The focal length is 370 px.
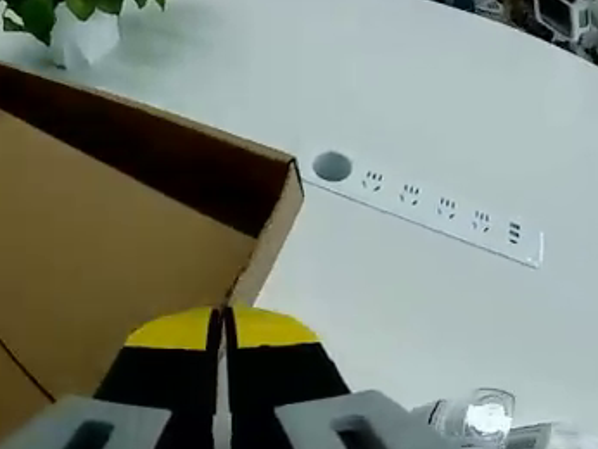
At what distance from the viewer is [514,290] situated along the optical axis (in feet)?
0.99

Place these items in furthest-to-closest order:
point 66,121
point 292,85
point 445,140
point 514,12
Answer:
1. point 514,12
2. point 292,85
3. point 445,140
4. point 66,121

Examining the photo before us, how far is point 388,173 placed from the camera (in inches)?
14.78

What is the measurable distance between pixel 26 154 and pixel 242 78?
330 mm

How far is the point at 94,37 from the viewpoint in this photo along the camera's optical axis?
1.486 ft

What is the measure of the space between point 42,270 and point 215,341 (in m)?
0.14

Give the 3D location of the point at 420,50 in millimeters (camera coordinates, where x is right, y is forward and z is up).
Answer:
(215, 532, 271)

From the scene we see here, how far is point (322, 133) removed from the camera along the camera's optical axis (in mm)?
406

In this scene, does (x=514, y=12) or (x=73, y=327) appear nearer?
(x=73, y=327)

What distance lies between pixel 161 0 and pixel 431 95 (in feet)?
1.33

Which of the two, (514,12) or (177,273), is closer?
(177,273)

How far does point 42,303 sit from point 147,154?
0.342 ft

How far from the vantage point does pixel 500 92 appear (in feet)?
1.57

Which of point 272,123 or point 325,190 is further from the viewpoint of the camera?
point 272,123

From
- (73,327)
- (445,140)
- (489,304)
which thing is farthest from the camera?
(445,140)

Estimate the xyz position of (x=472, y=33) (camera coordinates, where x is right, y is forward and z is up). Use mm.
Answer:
(365, 591, 345)

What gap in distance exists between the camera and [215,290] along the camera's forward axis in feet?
0.54

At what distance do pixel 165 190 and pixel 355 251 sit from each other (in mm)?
190

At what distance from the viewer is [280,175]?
0.16m

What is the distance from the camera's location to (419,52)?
52.7 centimetres

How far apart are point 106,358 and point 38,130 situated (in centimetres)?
16.9

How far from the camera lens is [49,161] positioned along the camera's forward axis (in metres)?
0.19

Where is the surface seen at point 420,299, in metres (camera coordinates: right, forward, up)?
(0.106, 0.298, -0.067)
